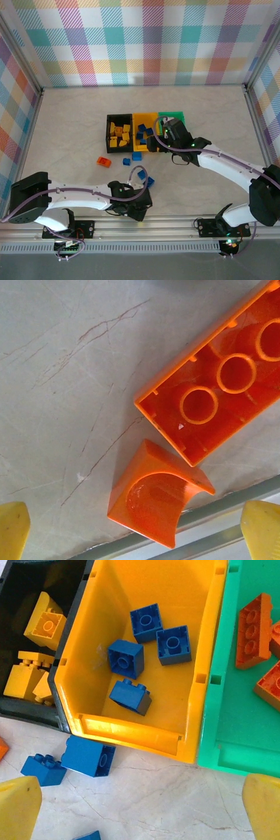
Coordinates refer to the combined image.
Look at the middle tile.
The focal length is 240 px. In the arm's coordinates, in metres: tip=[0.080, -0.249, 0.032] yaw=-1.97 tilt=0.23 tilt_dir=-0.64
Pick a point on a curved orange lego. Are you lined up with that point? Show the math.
Curved orange lego: pixel (154, 498)
Going straight down, the gripper lands at: (133, 505)
Gap right in the picture ≈ 0.010 m
Gap up in the picture ≈ 0.000 m
Picture right, in the arm's axes = (cos(yaw), sin(yaw)) = (cos(-1.97), sin(-1.97)) = (-0.389, -0.921)
Picture up, in the arm's axes = (-sin(yaw), cos(yaw)) = (0.921, -0.389)
Move = gap right × picture right + gap up × picture up = 0.010 × (-0.389, -0.921) + 0.000 × (0.921, -0.389) = (-0.004, -0.009) m
New position = tip + move = (0.080, -0.249) + (-0.004, -0.009) = (0.076, -0.258) m
Length of the move = √((-0.004)² + (-0.009)²) = 0.010 m
Lined up (within 0.02 m)? 0.010 < 0.02, so yes
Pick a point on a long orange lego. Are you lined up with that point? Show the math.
Long orange lego: pixel (232, 370)
Going straight down, the gripper lands at: (133, 505)
Gap right in the picture ≈ 0.036 m
Gap up in the picture ≈ 0.055 m
Picture right, in the arm's axes = (cos(yaw), sin(yaw)) = (cos(-1.97), sin(-1.97)) = (-0.389, -0.921)
Picture up, in the arm's axes = (-sin(yaw), cos(yaw)) = (0.921, -0.389)
Move = gap right × picture right + gap up × picture up = 0.036 × (-0.389, -0.921) + 0.055 × (0.921, -0.389) = (0.037, -0.055) m
New position = tip + move = (0.080, -0.249) + (0.037, -0.055) = (0.117, -0.304) m
Length of the move = √(0.037² + (-0.055)²) = 0.066 m
Lined up (within 0.02 m)? 0.066 ≥ 0.02, so no
